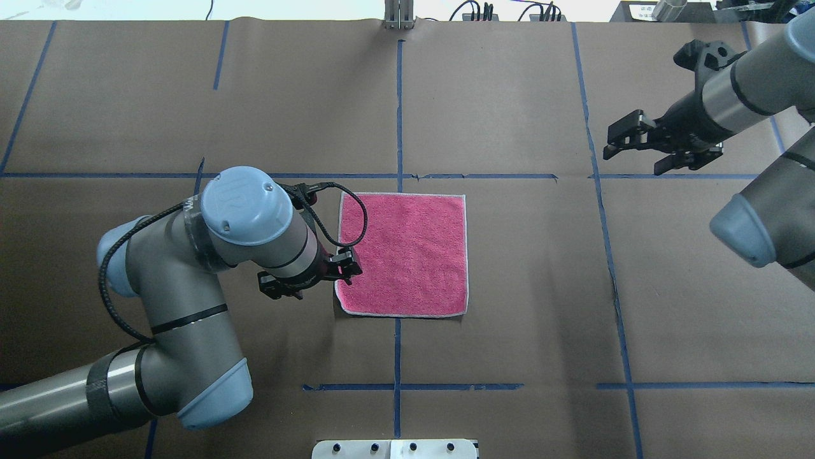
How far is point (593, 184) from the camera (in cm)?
89.4
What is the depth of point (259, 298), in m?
0.81
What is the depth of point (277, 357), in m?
0.77
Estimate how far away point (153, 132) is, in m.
0.93
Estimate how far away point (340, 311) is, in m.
0.80
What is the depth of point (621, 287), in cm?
82.1
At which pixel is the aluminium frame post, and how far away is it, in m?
(398, 13), 0.989 m
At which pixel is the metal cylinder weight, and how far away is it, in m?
(665, 11), 1.079 m
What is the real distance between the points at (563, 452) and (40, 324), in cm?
92.3
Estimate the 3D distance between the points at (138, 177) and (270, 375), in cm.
48.6
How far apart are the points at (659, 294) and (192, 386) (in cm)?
77.3
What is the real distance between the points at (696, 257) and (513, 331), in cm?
38.6
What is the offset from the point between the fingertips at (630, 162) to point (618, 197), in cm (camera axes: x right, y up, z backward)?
6.4, -4.3, -17.8
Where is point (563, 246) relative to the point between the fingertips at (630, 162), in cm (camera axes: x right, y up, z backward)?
-5.7, -13.9, -14.2
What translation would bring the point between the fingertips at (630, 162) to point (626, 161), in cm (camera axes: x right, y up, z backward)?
9.4, 3.2, -20.7
